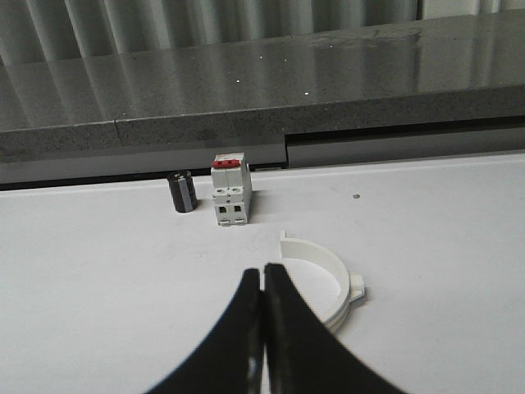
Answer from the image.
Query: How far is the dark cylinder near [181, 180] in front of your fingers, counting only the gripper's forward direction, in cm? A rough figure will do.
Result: Looks like 36 cm.
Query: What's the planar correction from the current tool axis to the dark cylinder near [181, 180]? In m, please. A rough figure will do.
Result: The gripper should go 0.10 m to the left and 0.09 m down.
